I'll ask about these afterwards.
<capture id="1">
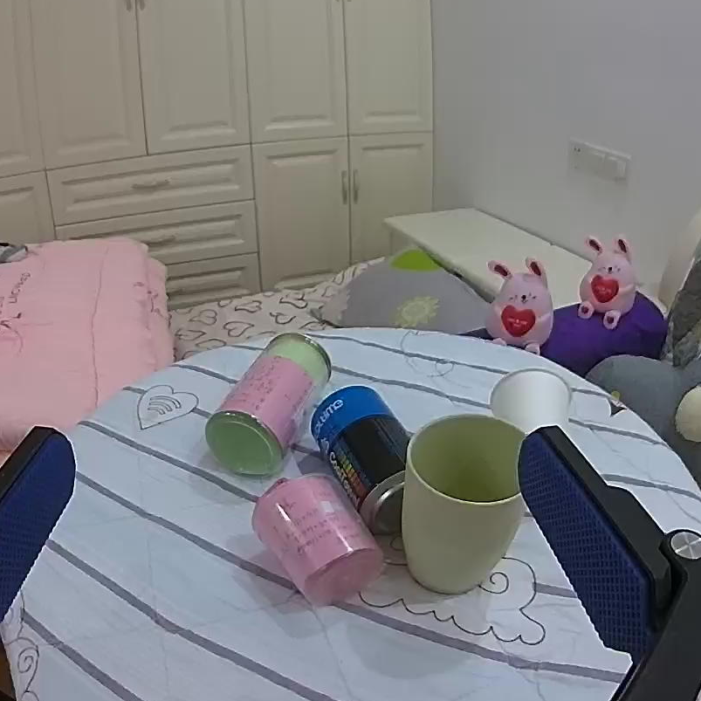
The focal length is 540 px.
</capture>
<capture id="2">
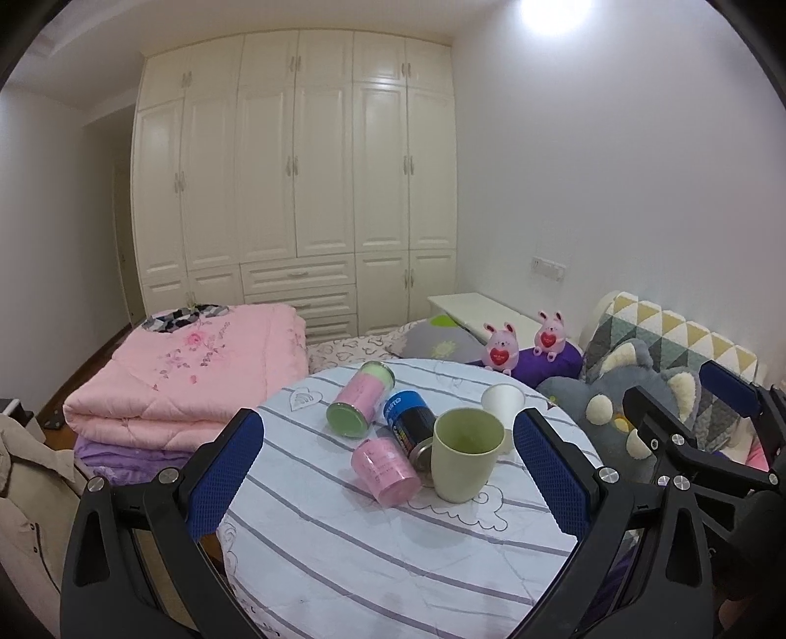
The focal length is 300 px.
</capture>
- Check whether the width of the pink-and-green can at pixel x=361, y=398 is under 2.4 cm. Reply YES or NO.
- NO
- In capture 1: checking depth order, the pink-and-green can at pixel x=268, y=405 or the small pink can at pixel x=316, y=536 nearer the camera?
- the small pink can
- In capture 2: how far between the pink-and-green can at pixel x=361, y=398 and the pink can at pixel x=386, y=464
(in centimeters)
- 13.0 cm
